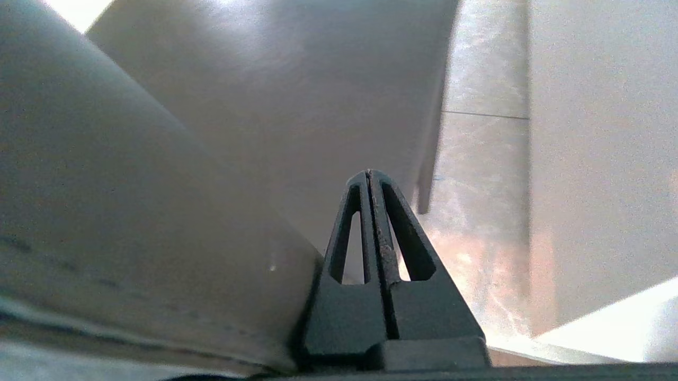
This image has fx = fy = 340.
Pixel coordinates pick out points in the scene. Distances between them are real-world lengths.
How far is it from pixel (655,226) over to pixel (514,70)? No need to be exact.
85 cm
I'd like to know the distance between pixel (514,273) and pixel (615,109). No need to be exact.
41 cm
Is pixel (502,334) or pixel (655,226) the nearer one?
pixel (655,226)
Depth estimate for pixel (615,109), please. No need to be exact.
41 cm
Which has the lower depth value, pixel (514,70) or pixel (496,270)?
pixel (496,270)
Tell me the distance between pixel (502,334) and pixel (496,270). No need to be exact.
13 cm
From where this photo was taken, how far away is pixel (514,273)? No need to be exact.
72 cm
